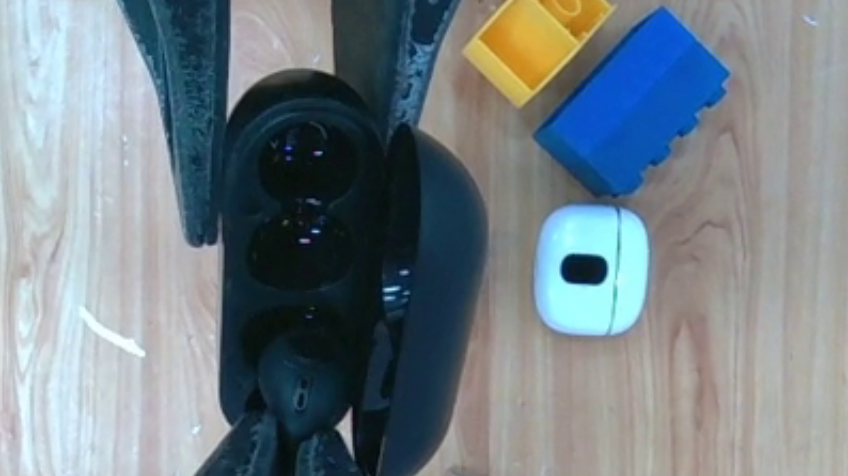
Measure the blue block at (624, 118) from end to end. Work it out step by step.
True span: about 6.9 cm
Endpoints: (573, 173), (698, 41)
Span in pixels = sqrt((698 - 573)^2 + (173 - 41)^2) = 182 px
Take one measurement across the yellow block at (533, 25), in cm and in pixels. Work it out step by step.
True span: about 3.1 cm
Endpoints: (508, 0), (567, 59)
Span in pixels = sqrt((567 - 508)^2 + (59 - 0)^2) = 83 px
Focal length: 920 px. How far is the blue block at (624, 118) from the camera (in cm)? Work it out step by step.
Depth = focal length * true span / span in pixels = 920 * 6.9 / 182 = 34.9 cm
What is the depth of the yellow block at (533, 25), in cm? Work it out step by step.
Depth = focal length * true span / span in pixels = 920 * 3.1 / 83 = 34.4 cm
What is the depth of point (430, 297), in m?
0.13
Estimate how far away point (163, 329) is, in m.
0.39
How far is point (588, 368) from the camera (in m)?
0.40
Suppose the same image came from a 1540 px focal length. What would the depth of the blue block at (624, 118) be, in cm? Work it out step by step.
Depth = focal length * true span / span in pixels = 1540 * 6.9 / 182 = 58.4 cm
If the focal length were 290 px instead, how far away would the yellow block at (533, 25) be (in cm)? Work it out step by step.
Depth = focal length * true span / span in pixels = 290 * 3.1 / 83 = 10.8 cm
